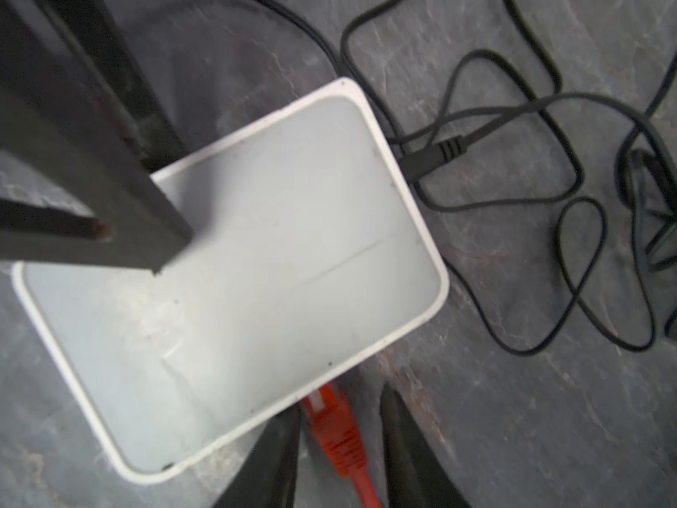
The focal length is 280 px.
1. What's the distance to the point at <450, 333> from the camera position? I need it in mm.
108 millimetres
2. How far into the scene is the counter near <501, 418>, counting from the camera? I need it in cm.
11.2 centimetres
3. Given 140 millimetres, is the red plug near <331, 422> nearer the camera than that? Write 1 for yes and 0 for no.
1
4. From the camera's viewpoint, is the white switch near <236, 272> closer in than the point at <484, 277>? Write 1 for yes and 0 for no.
1
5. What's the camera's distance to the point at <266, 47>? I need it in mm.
98 millimetres
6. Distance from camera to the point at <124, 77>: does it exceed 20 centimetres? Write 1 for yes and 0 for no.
0
